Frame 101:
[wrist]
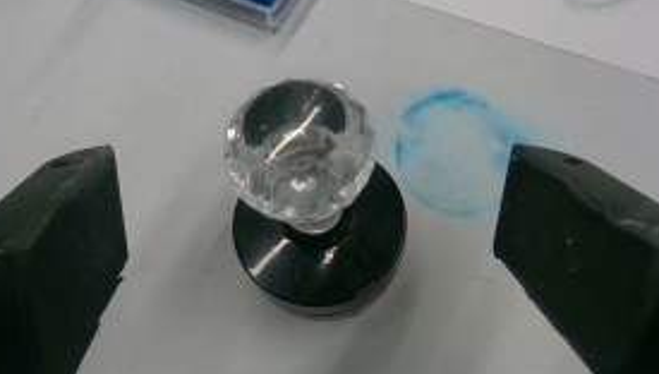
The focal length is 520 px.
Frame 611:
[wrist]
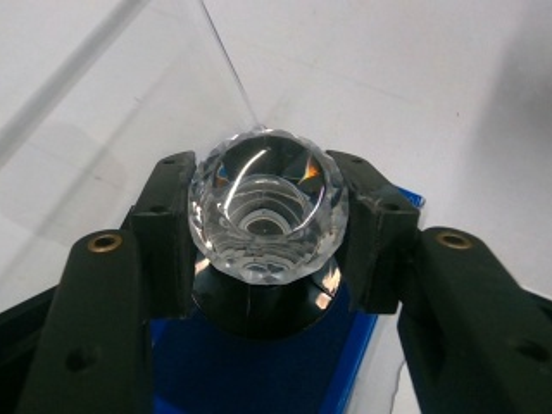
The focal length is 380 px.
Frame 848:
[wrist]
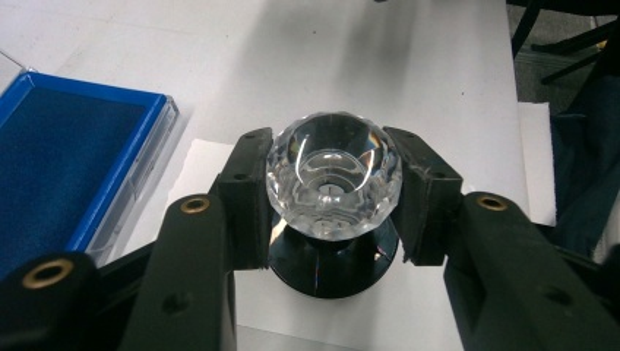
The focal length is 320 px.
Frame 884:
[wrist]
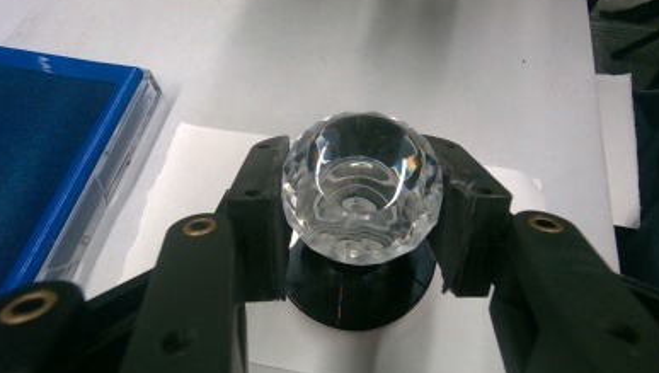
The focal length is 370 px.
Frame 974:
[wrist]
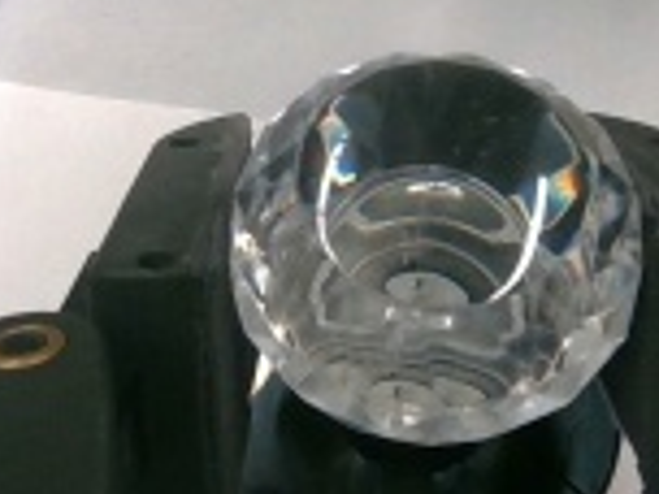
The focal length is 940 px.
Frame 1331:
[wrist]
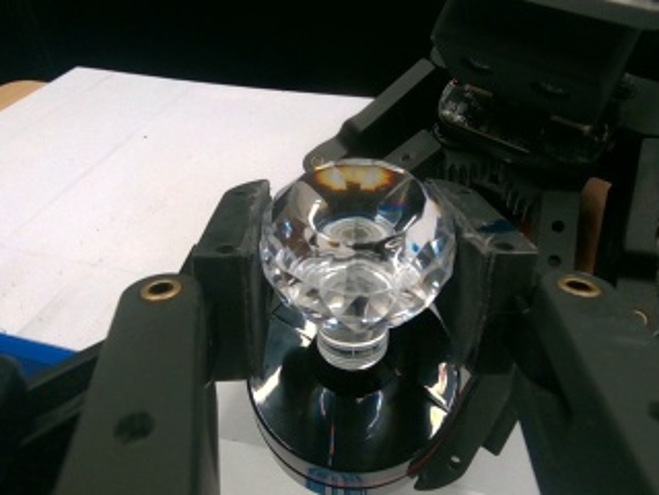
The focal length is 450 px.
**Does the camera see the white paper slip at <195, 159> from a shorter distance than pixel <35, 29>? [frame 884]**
Yep

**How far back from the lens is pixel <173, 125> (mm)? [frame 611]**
203

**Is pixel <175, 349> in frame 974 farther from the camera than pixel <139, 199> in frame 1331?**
Nope

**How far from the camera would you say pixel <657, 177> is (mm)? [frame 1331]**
119

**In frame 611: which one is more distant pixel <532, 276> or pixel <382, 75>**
pixel <382, 75>

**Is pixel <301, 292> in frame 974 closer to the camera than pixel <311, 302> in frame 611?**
Yep

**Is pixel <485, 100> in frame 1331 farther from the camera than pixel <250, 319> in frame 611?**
Yep

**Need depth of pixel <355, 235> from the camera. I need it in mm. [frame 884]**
82

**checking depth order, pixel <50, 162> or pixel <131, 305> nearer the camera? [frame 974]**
pixel <131, 305>

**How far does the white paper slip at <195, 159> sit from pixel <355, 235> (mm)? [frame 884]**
95

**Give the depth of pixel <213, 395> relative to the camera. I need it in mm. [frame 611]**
137

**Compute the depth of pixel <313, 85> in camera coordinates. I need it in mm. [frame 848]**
191

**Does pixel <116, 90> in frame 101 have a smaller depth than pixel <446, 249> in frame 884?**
Nope

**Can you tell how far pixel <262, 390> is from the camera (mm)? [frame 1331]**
108

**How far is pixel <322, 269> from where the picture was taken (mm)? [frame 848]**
106

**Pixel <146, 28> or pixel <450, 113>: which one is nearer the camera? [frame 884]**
pixel <450, 113>

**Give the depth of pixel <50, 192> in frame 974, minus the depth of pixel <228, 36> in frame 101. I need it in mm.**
-64

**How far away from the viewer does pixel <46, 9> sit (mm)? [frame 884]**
192

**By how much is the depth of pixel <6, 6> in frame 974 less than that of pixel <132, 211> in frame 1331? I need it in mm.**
142

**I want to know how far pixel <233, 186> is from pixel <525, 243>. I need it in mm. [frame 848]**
64

